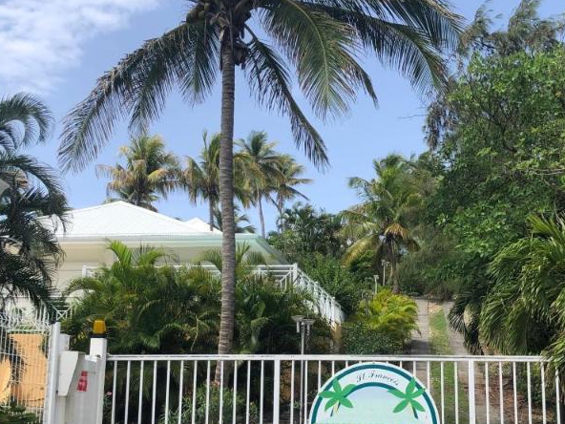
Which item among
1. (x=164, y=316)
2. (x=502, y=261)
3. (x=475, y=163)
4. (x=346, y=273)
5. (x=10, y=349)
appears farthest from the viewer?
(x=346, y=273)

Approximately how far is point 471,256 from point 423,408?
8.51 metres

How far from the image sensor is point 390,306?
26836 mm

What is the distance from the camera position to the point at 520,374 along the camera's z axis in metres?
13.6

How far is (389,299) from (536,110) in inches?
607

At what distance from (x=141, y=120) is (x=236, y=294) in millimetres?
5004

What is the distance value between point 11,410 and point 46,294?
507 inches

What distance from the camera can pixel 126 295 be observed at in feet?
60.2

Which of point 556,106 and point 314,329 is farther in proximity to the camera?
point 314,329

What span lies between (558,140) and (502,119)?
1.85 m

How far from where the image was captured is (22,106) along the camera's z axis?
58.4 feet

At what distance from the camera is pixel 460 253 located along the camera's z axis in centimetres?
1648

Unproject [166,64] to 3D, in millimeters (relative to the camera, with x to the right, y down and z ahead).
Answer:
(-2422, -3088, 16622)

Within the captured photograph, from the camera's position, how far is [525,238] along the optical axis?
12521 mm

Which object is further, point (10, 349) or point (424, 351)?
point (424, 351)

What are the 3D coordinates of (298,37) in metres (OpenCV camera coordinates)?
(0.33, -3.36, 15.14)

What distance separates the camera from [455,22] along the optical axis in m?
14.7

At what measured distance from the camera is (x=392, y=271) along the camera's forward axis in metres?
43.9

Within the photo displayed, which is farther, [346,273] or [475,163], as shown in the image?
[346,273]

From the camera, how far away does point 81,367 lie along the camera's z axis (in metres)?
7.54

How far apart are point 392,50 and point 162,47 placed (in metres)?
4.81

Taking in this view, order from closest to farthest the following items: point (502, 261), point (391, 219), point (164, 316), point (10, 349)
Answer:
point (10, 349)
point (502, 261)
point (164, 316)
point (391, 219)

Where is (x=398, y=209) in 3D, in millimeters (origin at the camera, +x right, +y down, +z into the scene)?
(6488, -109, 42231)
